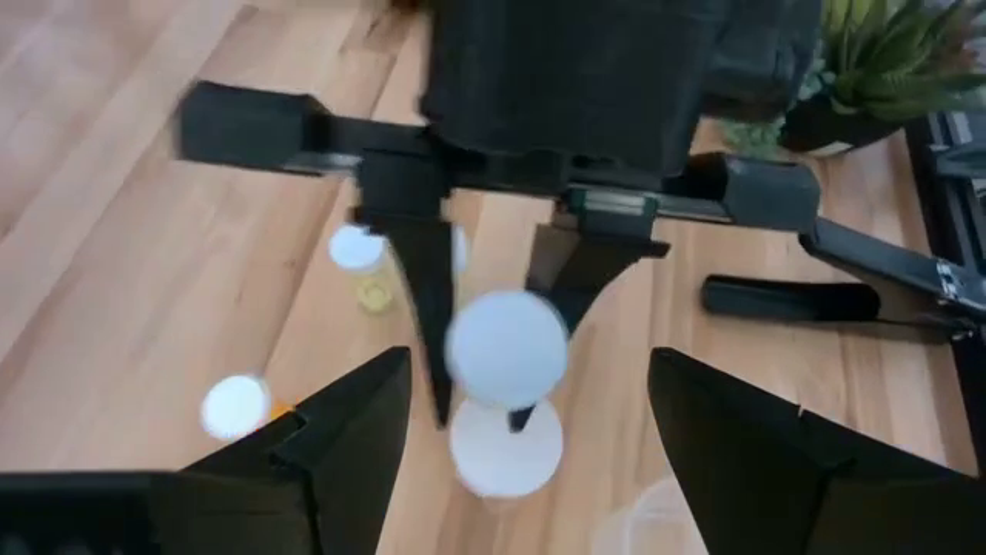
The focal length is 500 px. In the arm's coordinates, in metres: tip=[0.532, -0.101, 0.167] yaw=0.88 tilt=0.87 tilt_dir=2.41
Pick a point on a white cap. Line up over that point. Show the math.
White cap: at (509, 332)
Going straight down, the gripper lands at: (538, 366)
Offset right in the image ≈ -0.007 m
Offset up in the image ≈ 0.006 m
Image right, in the arm's axes = (cos(yaw), sin(yaw)) = (cos(0.88), sin(0.88)) = (0.637, 0.771)
Image up, in the arm's axes = (-sin(yaw), cos(yaw)) = (-0.771, 0.637)
Move = offset right × image right + offset up × image up = -0.007 × (0.637, 0.771) + 0.006 × (-0.771, 0.637) = (-0.009, -0.002) m
New position = tip + move = (0.532, -0.101) + (-0.009, -0.002) = (0.523, -0.103) m
Length of the move = √((-0.009)² + (-0.002)²) = 0.009 m
Lined up before the move (within 0.02 m)? 0.009 < 0.02, so yes
